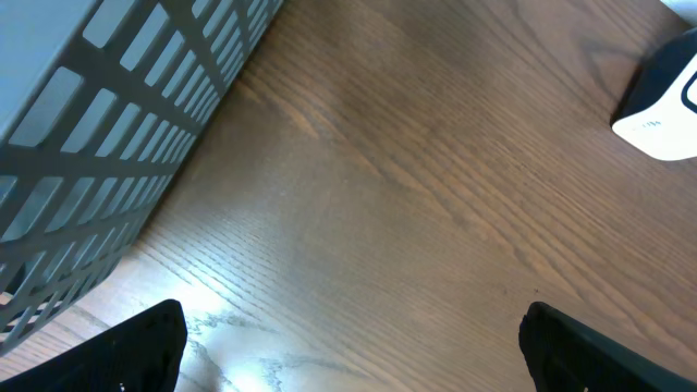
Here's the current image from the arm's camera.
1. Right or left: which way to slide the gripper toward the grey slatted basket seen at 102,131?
Left
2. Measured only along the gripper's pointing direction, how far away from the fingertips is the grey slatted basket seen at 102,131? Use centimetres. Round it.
7 centimetres
